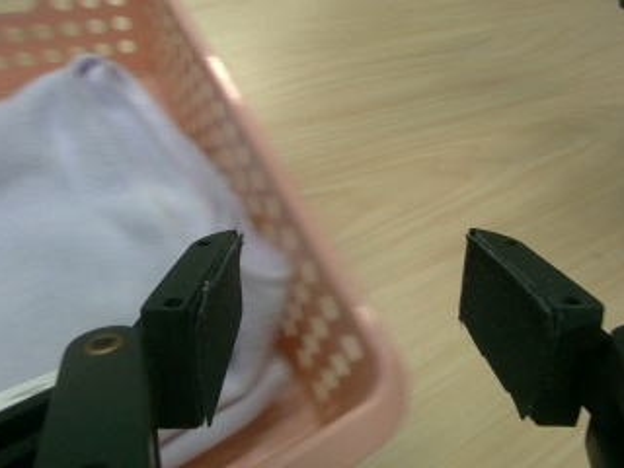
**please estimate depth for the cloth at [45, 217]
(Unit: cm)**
about 21.0 centimetres

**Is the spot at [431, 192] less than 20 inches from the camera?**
yep

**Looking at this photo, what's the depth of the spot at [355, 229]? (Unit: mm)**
about 254 millimetres

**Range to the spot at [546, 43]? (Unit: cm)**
about 42.8 centimetres

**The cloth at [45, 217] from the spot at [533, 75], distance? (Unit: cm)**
about 40.6 centimetres

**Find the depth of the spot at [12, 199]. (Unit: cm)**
about 21.5 centimetres

